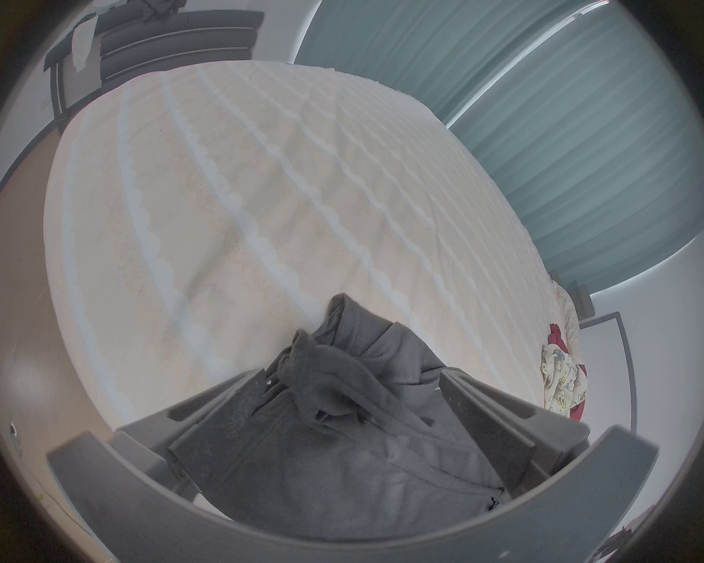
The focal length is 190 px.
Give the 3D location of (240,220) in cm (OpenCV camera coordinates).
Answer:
(-9.4, -5.2, 14.4)

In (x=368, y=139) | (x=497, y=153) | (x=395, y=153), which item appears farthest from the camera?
(x=497, y=153)

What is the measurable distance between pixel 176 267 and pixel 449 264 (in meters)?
0.322

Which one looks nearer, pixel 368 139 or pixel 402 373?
pixel 402 373

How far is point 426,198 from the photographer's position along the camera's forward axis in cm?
31.4

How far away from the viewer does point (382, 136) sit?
0.337 m

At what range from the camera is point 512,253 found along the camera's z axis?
503mm

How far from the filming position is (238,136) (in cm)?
17.2

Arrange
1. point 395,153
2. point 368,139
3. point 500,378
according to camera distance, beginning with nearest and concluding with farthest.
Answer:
1. point 500,378
2. point 368,139
3. point 395,153

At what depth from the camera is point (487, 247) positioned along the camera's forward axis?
388 mm

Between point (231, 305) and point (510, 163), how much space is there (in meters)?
1.629

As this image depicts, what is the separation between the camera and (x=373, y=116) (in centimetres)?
36.6

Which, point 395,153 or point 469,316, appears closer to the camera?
point 469,316

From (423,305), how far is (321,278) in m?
0.125

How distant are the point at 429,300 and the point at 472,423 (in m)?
0.175

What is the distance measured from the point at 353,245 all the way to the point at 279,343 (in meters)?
0.118

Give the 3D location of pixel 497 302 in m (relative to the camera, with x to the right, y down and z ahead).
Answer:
(0.293, 0.042, 0.321)

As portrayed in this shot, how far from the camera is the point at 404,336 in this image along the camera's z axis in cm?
16.0

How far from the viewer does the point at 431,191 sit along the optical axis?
13.20 inches

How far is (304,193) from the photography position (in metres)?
0.187

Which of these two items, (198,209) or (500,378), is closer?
(198,209)

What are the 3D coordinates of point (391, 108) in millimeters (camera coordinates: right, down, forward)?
(135, -570, 482)

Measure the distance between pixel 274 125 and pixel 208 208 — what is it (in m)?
0.167
